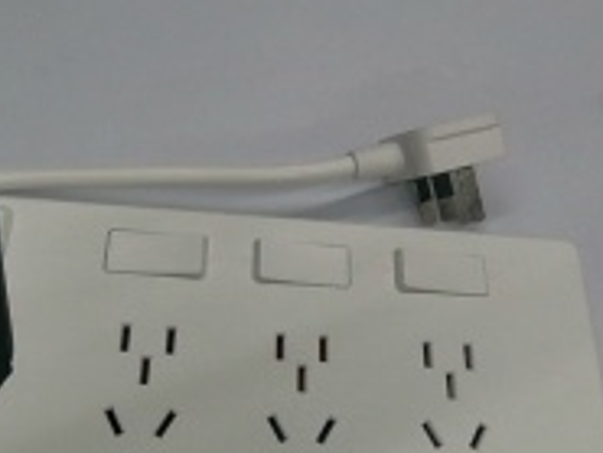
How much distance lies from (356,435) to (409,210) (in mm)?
93

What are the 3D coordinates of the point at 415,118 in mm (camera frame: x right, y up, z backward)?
(45, 42, -279)

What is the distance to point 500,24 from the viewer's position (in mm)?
309

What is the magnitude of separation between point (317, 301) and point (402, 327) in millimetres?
27

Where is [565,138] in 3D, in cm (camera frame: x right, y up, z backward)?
(10.6, 3.5, -28.4)

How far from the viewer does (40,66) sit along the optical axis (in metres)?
0.26

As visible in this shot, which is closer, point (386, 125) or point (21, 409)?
point (21, 409)

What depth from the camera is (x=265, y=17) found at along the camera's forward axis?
291mm

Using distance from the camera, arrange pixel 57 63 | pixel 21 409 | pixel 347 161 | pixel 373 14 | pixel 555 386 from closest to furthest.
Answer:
pixel 21 409 < pixel 555 386 < pixel 347 161 < pixel 57 63 < pixel 373 14

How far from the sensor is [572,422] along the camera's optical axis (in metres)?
0.21

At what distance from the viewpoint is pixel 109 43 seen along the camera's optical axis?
0.898ft

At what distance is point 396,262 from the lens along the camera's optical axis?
0.22 meters

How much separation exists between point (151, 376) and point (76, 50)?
0.14m

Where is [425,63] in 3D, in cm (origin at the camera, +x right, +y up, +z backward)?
(5.1, 6.7, -29.3)

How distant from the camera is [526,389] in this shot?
211mm

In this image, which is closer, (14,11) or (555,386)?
(555,386)

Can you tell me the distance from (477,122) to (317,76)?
0.237ft

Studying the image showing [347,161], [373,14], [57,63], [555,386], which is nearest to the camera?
[555,386]

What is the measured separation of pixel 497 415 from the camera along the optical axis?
0.21 meters

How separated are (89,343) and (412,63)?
0.17 m

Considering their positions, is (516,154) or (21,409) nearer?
(21,409)

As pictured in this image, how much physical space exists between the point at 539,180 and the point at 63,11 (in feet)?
0.65

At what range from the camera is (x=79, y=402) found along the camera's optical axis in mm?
189
